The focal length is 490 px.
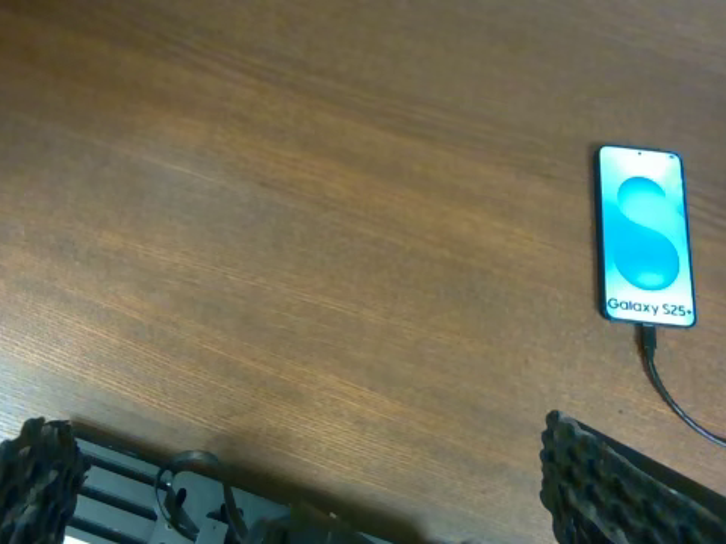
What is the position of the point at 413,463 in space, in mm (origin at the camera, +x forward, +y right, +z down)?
(371, 37, 143)

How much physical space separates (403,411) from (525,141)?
26.3 centimetres

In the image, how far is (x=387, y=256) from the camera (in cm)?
40.9

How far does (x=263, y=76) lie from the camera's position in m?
0.44

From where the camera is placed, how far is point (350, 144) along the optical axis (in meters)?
0.43

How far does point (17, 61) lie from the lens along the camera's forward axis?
0.41m

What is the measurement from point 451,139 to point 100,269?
1.042ft

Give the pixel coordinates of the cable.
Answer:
(678,408)

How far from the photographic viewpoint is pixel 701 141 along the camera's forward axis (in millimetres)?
480

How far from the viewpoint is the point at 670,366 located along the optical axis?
0.42 meters

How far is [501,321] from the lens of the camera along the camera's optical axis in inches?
16.09

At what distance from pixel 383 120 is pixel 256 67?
0.411 ft

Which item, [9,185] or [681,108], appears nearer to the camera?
[9,185]

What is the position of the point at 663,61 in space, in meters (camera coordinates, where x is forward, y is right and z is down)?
(0.499, 0.287, -0.203)

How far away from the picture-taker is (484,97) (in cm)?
46.1

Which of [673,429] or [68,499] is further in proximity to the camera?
[673,429]

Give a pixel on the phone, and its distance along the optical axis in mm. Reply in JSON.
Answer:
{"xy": [646, 236], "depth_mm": 438}

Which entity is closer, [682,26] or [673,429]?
[673,429]

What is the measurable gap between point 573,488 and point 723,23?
60.9 cm
